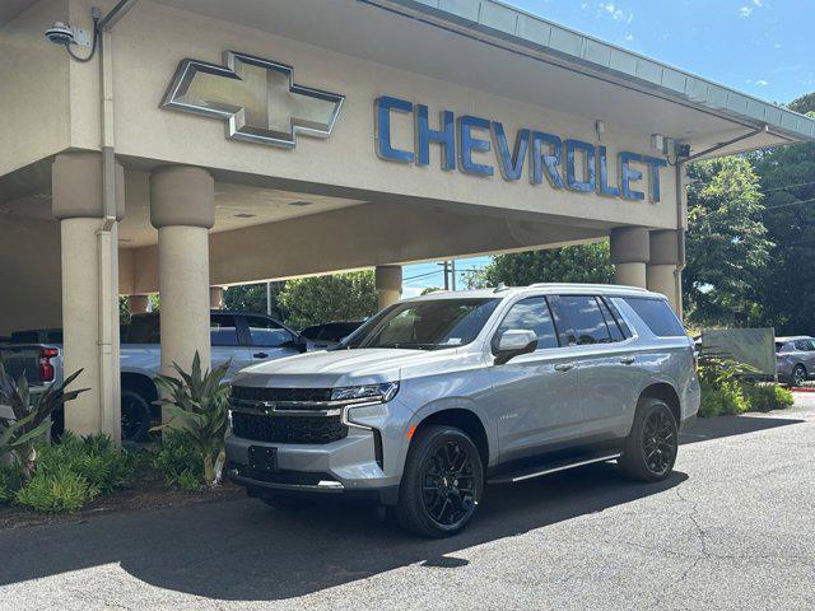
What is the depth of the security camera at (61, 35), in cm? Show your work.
Opposite edges: (44, 33), (74, 33)
Physical span ≈ 28.7 cm
Span in the image = 74 − 44 = 30 px
Focal length ≈ 820 px
Depth = focal length × physical span / span in the image = 820 × 28.7 / 30 = 784.5 cm
